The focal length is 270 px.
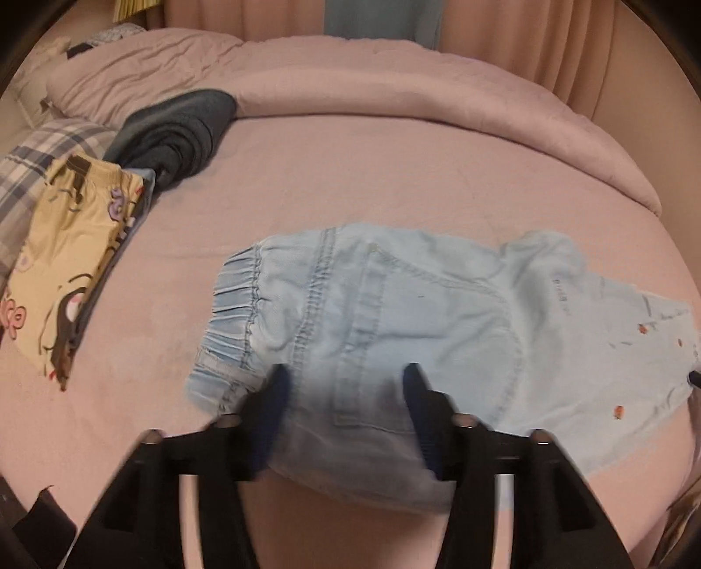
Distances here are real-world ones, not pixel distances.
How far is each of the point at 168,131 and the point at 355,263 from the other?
31.9cm

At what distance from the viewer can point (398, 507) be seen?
0.375 ft

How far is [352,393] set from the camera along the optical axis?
13.7cm

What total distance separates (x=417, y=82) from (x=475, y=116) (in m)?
0.125

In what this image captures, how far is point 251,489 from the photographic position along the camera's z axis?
11.9 centimetres

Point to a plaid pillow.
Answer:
[31,166]

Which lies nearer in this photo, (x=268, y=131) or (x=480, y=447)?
(x=480, y=447)

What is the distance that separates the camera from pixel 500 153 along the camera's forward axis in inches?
14.24

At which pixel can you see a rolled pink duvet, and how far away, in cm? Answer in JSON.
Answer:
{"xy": [394, 79], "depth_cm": 35.6}

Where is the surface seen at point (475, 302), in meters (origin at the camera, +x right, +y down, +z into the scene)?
(0.084, 0.004, 0.163)

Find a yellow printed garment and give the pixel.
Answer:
[70,245]

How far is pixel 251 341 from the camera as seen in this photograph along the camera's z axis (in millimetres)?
136

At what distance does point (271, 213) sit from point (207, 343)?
0.153 m

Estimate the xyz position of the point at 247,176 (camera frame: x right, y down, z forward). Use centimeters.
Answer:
(-12.2, -14.5, 28.3)

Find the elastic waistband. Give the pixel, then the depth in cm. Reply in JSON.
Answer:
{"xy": [237, 298], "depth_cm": 14.4}

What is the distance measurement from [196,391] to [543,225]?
0.382 m

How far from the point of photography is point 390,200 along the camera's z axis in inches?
10.15

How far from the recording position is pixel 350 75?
1.171ft

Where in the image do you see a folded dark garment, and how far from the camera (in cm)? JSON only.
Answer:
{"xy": [175, 131], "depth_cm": 24.4}

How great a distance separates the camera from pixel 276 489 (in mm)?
121

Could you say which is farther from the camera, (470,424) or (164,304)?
(164,304)

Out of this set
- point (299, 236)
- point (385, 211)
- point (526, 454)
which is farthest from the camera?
point (385, 211)

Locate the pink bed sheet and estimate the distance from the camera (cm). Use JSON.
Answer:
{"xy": [351, 175], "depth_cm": 28.3}
